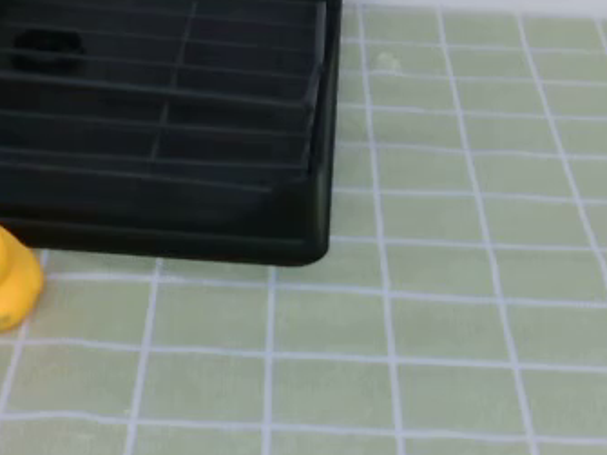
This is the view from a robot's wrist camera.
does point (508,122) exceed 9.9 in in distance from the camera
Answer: yes
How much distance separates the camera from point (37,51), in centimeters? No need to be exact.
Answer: 57 cm.
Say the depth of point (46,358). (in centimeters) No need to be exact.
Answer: Estimated at 43 cm.
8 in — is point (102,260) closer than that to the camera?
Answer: no
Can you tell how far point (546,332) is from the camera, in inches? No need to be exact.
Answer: About 18 in from the camera.
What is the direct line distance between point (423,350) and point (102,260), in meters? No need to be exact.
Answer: Looks like 0.14 m.
